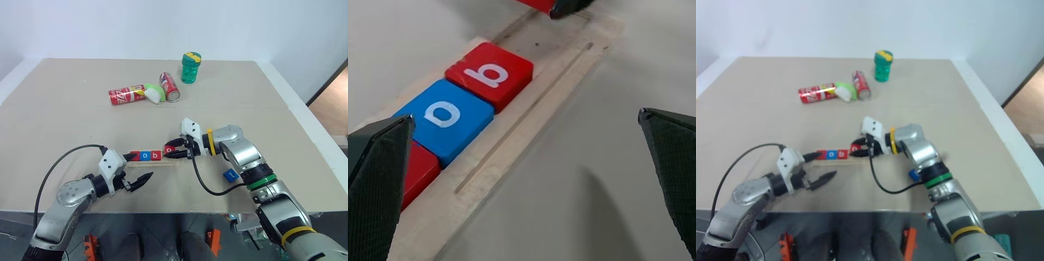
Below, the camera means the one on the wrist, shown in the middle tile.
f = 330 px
- I want the depth gap: how far behind the surface at <536, 195> is the wooden tray at <566, 63>? In inches, please. Format: JSON
- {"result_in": 1.8}
- Please give distance of the surface at <398, 180> from the wooden tray at <566, 63>. In inches, please. Format: JSON
- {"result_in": 4.2}
- What's the range from the camera to the surface at <483, 58>? In inches, please. Format: JSON
- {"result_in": 6.1}
- please estimate depth for the surface at <461, 230>
In inches, please. Format: JSON
- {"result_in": 4.3}
- What's the range from the camera to the surface at <528, 184>? In inches, please. Format: JSON
- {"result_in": 4.9}
- Checking: how far is the surface at <414, 118> from the surface at <483, 58>? In inches, please. Format: JSON
- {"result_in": 1.8}
